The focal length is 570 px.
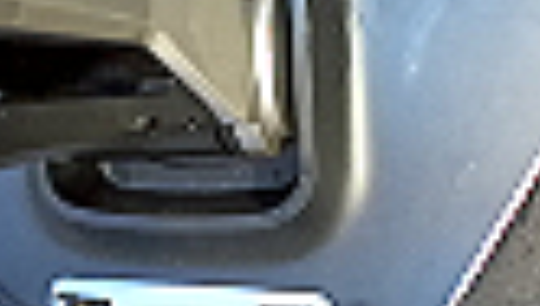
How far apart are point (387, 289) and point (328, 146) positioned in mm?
104

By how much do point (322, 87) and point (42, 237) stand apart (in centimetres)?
25.7

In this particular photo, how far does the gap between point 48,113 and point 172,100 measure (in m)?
0.088

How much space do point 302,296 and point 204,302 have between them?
72mm

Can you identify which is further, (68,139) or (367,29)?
(367,29)

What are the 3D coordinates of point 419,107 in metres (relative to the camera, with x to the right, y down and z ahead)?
(0.101, -0.031, 0.391)

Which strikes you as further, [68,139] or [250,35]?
[250,35]

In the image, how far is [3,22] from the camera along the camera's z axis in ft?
0.561

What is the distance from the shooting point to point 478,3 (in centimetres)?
38.0

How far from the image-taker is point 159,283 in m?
0.435

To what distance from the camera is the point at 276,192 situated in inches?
17.17

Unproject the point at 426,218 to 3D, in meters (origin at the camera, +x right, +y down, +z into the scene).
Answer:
(0.103, 0.042, 0.391)

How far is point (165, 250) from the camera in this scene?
0.433 metres

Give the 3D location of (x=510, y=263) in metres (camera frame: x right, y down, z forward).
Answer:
(0.273, 0.124, 0.679)

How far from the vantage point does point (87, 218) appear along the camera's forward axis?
1.406ft

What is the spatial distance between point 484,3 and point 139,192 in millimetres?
295

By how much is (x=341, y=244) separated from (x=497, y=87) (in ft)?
0.482

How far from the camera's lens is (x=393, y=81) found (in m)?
0.394

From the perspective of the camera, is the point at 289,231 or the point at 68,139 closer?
the point at 68,139

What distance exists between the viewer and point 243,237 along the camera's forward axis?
1.369 feet

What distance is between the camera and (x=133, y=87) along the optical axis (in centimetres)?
28.7
